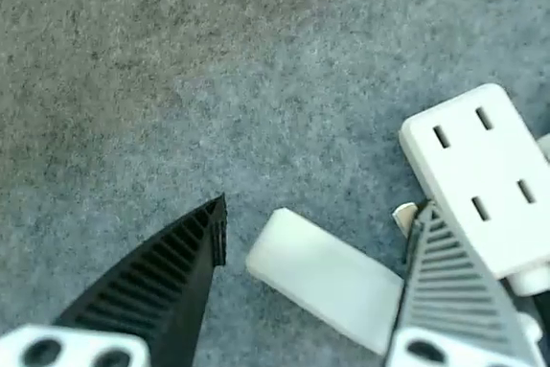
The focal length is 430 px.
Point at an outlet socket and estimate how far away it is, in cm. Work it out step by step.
Pixel: (474, 166)
Endpoints: (448, 101), (531, 266)
Size in pixels = √((531 − 448)² + (266 − 101)²) = 185 px
Actual size ≈ 4.7 cm
Depth = focal length × actual size ÷ size in pixels = 430 × 4.7 ÷ 185 = 10.9 cm
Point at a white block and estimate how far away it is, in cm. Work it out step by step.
Pixel: (325, 273)
Endpoints: (310, 312), (350, 246)
Size in pixels = √((350 − 310)² + (312 − 246)²) = 77 px
Actual size ≈ 2.0 cm
Depth = focal length × actual size ÷ size in pixels = 430 × 2.0 ÷ 77 = 11.2 cm
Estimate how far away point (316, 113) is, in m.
0.151
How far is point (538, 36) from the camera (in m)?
0.136
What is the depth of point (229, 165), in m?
0.156
